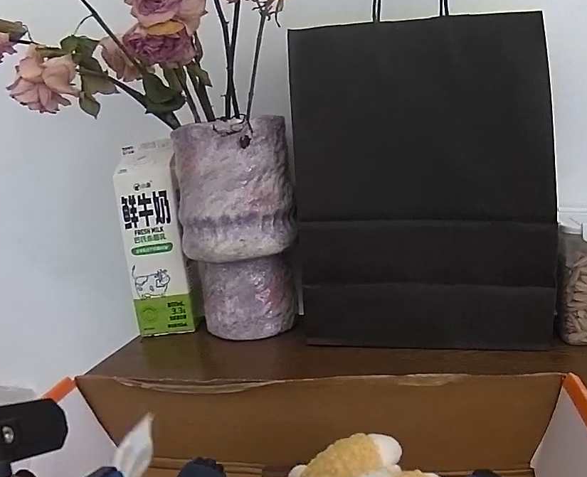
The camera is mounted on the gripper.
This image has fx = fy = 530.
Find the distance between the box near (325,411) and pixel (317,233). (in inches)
Roughly 9.7 inches
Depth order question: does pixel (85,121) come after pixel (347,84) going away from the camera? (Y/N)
Y
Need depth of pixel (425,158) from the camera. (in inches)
Roughly 19.1 inches
